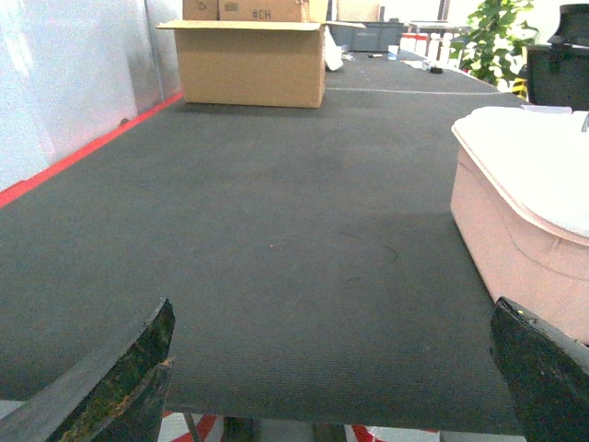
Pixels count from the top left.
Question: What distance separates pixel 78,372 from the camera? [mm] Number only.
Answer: 71

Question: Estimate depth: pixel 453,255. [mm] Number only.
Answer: 499

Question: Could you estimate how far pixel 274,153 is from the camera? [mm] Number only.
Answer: 845

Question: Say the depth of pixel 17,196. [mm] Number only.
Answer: 639

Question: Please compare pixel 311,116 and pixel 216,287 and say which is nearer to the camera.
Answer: pixel 216,287

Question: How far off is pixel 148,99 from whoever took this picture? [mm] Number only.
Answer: 1203

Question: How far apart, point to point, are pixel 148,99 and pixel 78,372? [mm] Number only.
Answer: 1304

